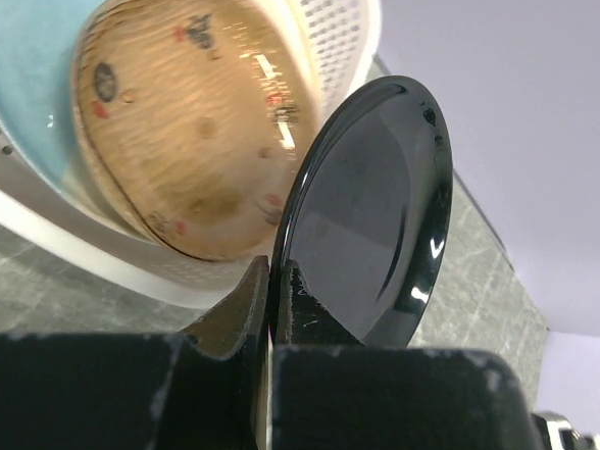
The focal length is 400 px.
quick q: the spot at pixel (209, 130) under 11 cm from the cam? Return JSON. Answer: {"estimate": false}
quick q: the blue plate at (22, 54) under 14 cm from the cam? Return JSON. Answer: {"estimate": false}
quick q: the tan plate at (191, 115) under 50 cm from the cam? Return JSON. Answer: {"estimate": true}
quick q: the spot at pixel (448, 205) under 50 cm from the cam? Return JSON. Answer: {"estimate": true}
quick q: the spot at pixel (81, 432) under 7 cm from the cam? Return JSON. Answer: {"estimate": true}
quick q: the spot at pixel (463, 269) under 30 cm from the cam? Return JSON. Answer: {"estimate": false}
